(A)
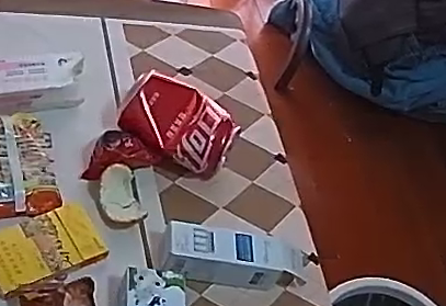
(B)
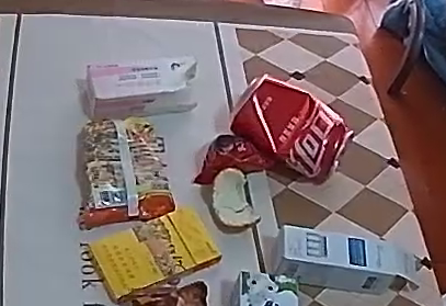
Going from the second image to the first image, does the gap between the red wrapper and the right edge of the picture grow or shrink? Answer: grow
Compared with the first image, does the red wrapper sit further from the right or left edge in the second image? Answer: left
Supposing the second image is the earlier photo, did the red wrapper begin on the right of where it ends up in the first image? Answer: yes
